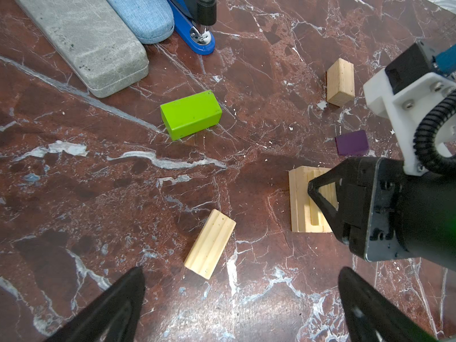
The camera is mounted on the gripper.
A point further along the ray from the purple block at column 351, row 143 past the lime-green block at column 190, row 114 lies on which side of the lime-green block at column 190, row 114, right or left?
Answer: Left
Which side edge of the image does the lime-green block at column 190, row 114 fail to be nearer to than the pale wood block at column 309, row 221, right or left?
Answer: Right
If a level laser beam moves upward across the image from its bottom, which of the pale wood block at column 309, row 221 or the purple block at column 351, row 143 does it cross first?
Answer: The pale wood block
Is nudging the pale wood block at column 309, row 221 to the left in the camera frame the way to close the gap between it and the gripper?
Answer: Yes
